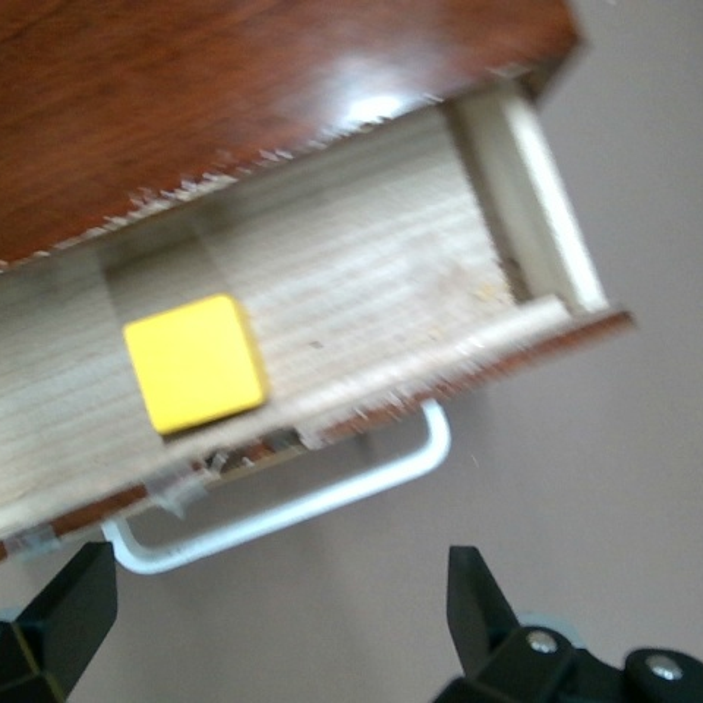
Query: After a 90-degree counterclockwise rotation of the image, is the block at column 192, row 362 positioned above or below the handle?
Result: below
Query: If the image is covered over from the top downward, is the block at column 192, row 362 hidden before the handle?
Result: yes
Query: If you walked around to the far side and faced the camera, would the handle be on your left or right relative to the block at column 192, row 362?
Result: left
